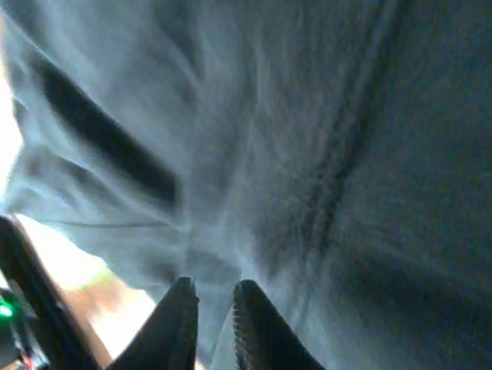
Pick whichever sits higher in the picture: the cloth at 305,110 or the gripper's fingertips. The cloth at 305,110
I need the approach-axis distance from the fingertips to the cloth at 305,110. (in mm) 30 mm
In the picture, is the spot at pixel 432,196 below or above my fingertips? Above
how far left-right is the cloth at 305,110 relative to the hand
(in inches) Right: 1 in
